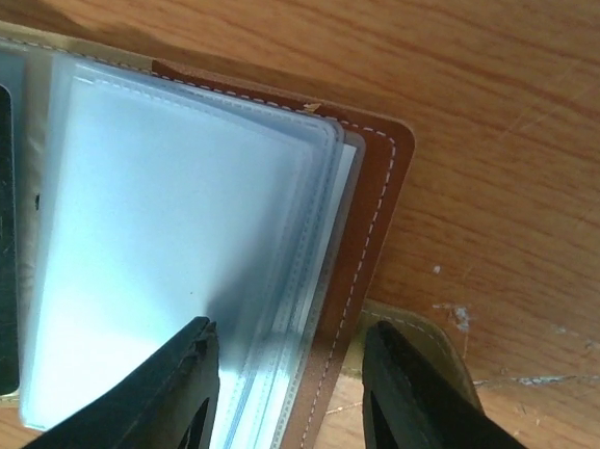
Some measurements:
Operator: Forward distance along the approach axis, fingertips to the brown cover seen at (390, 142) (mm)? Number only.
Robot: 12
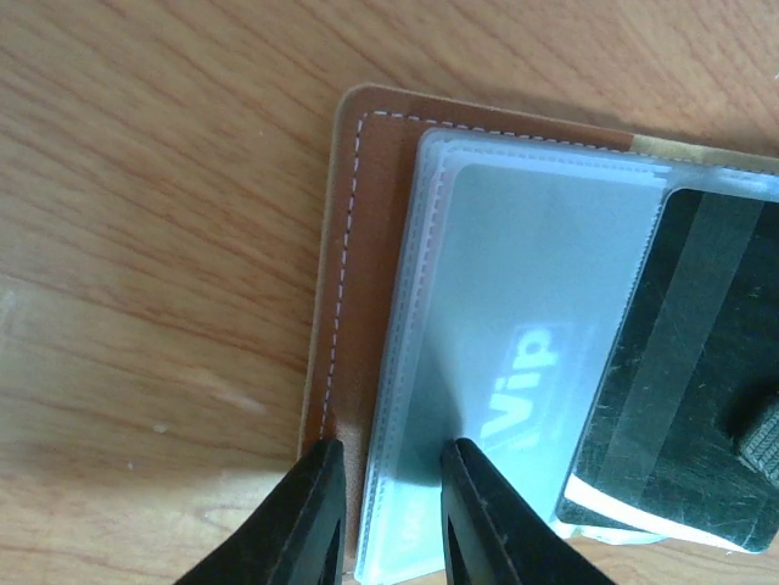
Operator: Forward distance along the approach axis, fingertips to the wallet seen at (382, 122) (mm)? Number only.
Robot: 8
